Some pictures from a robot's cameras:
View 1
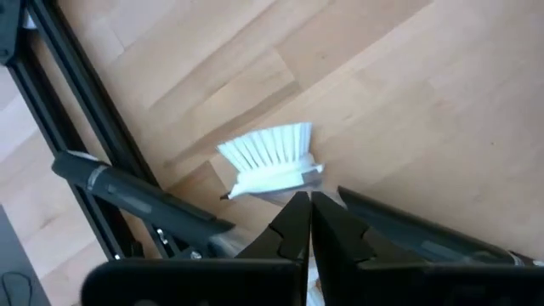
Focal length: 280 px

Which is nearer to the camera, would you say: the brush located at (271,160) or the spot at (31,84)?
the brush located at (271,160)

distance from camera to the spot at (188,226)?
22.7 centimetres

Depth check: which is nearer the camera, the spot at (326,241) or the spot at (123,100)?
the spot at (326,241)

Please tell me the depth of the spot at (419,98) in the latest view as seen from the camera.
21.8 centimetres

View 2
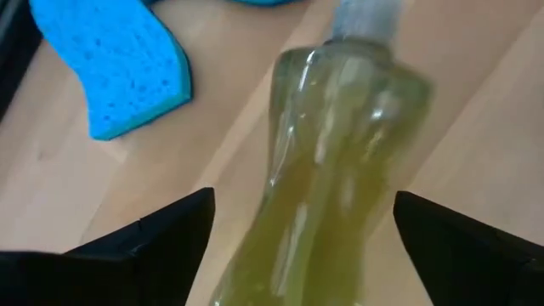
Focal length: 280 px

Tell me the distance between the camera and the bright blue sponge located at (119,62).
16.0 centimetres

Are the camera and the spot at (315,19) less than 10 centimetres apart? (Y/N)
N

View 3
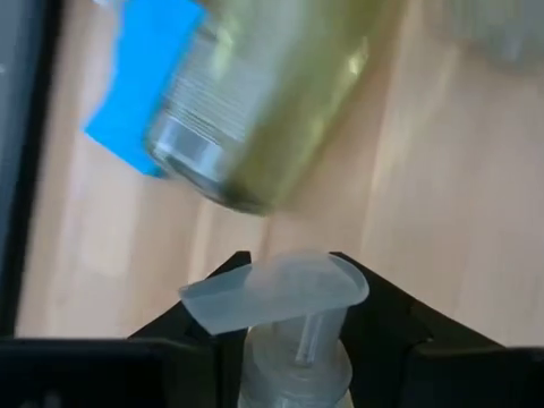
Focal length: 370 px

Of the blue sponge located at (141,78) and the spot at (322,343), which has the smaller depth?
the spot at (322,343)

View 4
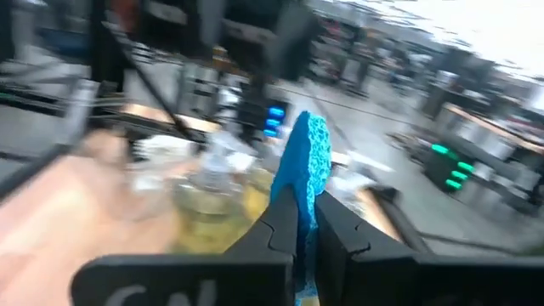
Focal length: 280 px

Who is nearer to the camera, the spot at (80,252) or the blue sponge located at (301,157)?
the blue sponge located at (301,157)

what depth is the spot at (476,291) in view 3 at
16.7 centimetres

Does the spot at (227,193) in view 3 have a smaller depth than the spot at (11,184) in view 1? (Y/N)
Y

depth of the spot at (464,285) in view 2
7.0 centimetres

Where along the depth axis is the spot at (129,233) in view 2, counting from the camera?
6.8 centimetres

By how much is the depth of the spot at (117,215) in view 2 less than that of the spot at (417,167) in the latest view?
322.2 centimetres

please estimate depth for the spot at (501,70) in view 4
342.2 centimetres

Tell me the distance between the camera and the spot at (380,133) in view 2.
14.1 centimetres

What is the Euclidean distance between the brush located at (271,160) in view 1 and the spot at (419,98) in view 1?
12.8 centimetres

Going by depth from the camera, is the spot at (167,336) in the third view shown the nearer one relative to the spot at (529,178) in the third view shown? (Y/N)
Y

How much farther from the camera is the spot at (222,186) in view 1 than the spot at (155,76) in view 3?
3.6 centimetres

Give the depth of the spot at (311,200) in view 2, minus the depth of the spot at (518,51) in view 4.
-326.4 centimetres

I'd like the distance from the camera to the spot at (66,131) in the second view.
18.7 centimetres

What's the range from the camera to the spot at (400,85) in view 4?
417.9 centimetres

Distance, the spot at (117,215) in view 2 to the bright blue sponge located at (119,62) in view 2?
9.6 centimetres

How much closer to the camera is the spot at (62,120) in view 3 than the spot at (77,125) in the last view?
30.4 centimetres

